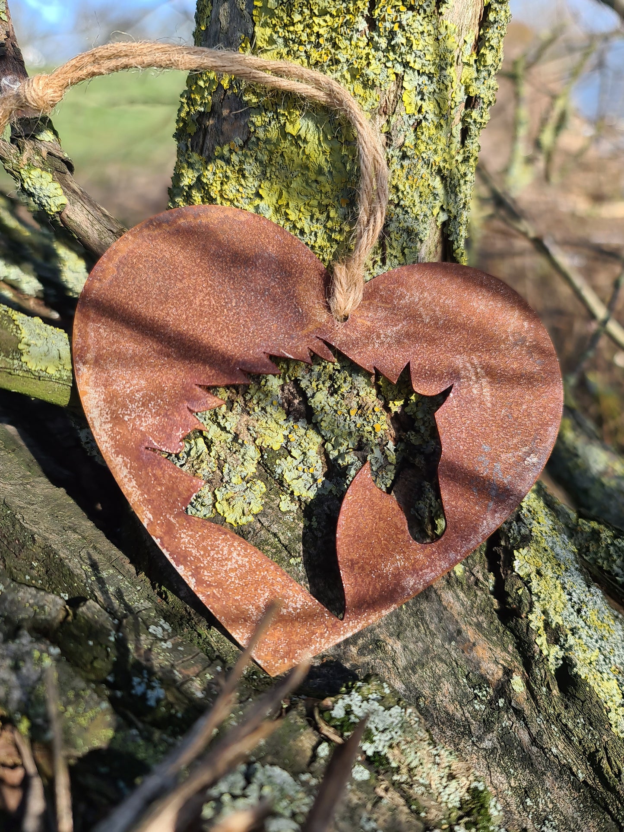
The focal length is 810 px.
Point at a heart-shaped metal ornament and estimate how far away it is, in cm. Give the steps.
Pixel: (270, 309)
Endpoints: (77, 326), (533, 482)
Span in pixels = √((533 - 77)² + (482 - 326)²) = 482 px
Real span ≈ 9.8 cm
Depth = focal length × real span / span in pixels = 810 × 9.8 / 482 = 16.5 cm
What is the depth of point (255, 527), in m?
0.171
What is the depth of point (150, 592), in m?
0.168
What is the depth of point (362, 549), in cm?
16.5
